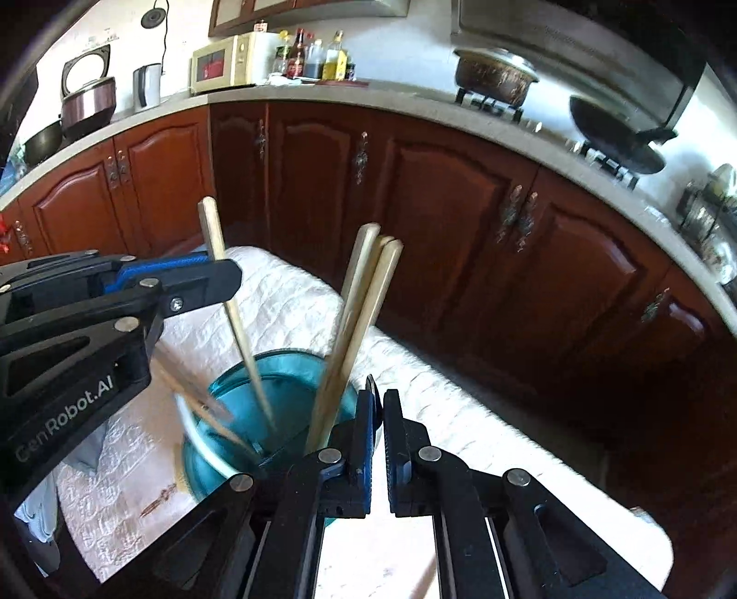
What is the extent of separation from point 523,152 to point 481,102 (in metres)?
0.335

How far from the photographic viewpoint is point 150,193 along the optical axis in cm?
75.6

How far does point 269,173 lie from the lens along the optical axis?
82.5 cm

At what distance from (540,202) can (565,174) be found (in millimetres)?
91

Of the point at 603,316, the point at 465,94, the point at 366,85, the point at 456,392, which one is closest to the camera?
the point at 456,392

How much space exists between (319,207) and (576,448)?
123.6cm

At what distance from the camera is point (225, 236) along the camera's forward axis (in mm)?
1200

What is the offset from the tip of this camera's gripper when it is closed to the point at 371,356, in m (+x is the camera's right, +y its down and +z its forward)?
(-0.001, -0.007, 0.157)

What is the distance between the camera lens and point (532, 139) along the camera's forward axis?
0.397m

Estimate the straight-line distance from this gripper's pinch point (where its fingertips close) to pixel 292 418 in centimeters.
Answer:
8.8

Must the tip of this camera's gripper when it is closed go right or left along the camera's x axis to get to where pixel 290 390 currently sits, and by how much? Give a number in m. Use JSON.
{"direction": "left", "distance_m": 0.058}

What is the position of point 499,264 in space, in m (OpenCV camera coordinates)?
(0.312, -0.153, 0.633)

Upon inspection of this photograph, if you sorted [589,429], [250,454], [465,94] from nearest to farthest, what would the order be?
1. [250,454]
2. [465,94]
3. [589,429]

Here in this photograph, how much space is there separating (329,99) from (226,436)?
75.8 centimetres

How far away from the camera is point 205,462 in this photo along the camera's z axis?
149mm

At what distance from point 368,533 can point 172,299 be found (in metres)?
0.246

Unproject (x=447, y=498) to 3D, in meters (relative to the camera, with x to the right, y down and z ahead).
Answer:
(0.019, 0.042, 0.059)

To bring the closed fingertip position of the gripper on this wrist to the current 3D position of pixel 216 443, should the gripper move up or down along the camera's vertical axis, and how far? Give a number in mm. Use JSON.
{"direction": "down", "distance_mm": 43}

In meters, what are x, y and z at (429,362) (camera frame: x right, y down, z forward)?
(0.206, 0.123, 0.977)

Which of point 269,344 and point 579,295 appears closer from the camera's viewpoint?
point 269,344

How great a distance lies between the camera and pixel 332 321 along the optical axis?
1.004 feet

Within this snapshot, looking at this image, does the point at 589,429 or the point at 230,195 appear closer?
the point at 589,429

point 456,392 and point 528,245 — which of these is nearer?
point 456,392

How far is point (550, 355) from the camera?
687 mm

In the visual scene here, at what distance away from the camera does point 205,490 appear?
13.3 cm

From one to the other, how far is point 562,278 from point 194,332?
72.6 centimetres

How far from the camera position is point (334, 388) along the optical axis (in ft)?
0.524
